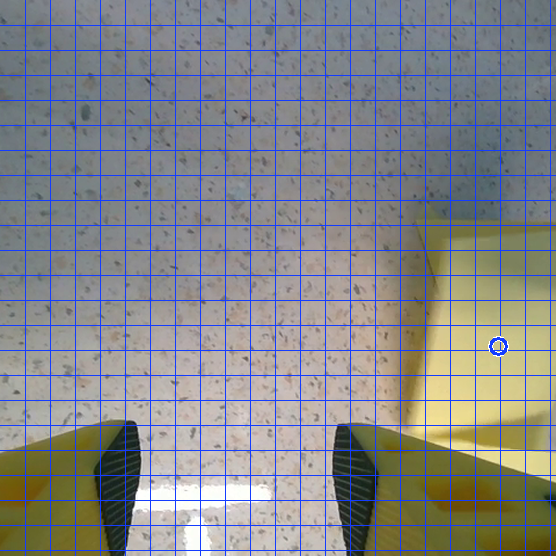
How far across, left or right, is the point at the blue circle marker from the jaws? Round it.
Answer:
Right: 0.13 m
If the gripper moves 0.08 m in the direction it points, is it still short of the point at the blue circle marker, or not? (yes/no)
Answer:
Yes
